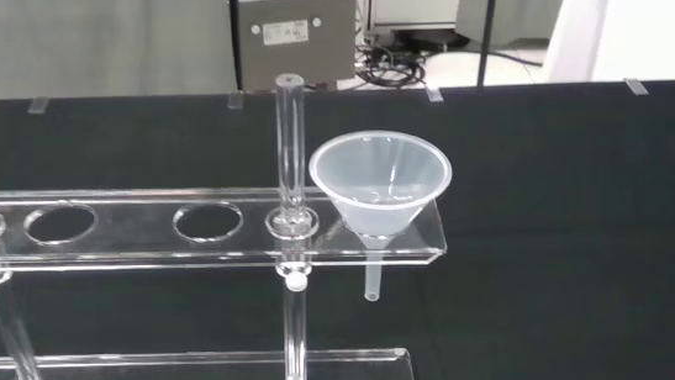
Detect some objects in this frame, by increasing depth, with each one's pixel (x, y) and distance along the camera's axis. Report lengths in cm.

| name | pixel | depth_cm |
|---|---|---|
| white plastic funnel | [378, 181] | 51.7 |
| black cable | [381, 67] | 239.6 |

